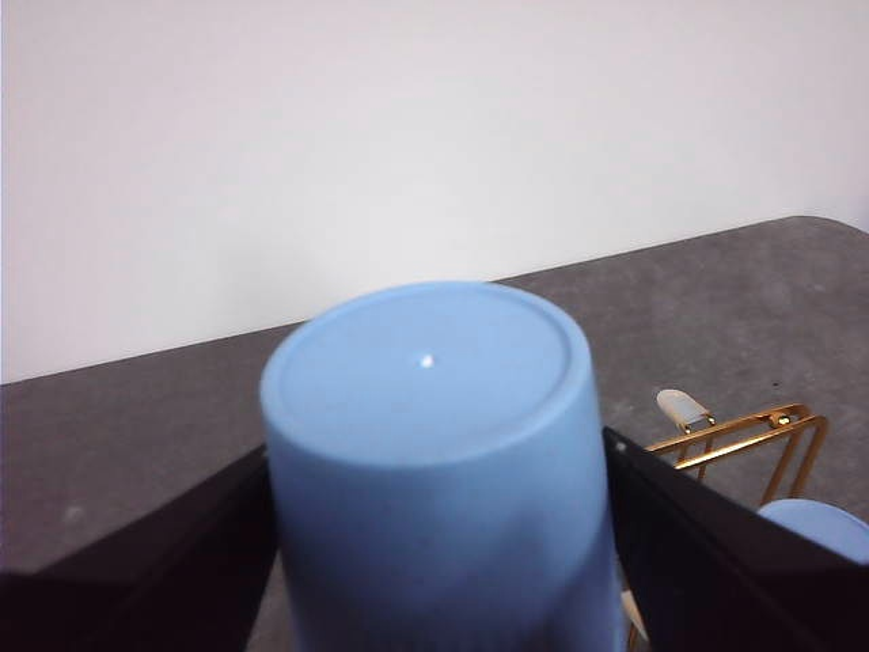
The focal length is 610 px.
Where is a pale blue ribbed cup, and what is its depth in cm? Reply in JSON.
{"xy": [432, 420], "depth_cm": 9.1}
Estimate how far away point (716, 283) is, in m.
0.73
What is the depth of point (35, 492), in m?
0.51
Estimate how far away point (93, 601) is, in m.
0.07
